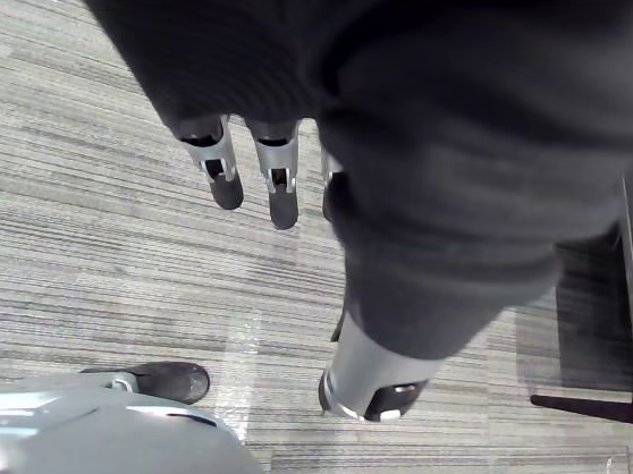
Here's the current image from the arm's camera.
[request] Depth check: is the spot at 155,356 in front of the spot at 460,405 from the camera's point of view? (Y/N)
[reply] Y
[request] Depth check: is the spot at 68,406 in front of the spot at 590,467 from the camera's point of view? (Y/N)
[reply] Y
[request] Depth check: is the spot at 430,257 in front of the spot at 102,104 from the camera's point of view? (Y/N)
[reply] Y
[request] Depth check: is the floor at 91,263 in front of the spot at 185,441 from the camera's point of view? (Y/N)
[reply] N
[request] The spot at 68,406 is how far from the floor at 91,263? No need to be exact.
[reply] Around 417 millimetres
